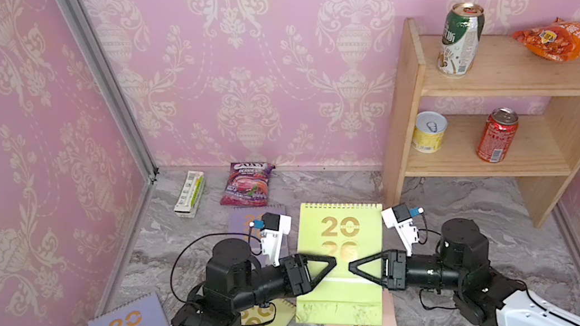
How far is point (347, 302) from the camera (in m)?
0.72
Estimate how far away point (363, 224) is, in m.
0.74
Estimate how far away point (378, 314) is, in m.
0.72
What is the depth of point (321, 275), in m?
0.71
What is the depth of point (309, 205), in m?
0.76
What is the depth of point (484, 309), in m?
0.61
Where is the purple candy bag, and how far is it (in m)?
(247, 185), 1.146 m
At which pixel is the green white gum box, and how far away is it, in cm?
(188, 201), 109.5 cm
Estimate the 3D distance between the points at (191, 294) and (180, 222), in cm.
52.4
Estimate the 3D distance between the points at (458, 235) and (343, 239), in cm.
20.5
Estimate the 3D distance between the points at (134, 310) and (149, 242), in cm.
18.9
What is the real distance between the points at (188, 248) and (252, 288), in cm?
14.2
